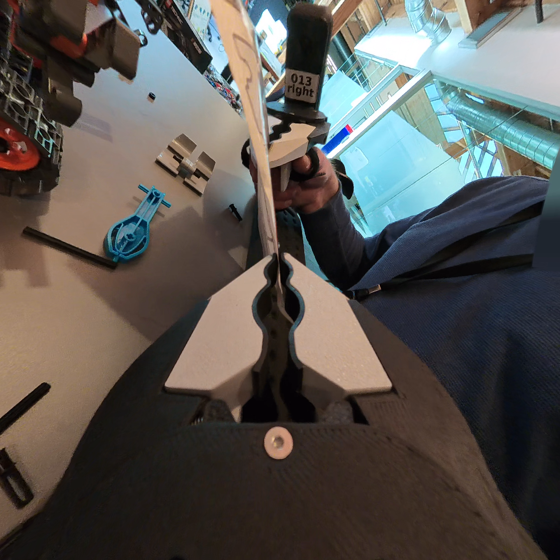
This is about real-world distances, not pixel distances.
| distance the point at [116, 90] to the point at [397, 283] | 393 mm |
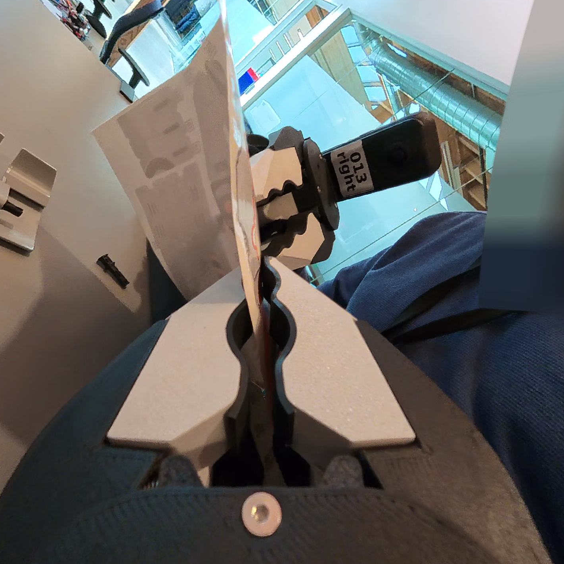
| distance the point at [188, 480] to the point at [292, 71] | 4383 mm |
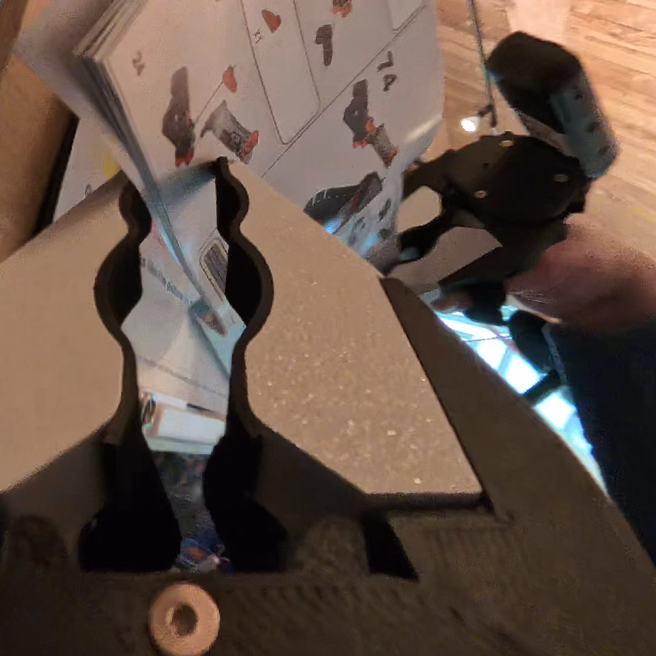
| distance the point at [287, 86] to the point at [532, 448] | 110 mm |
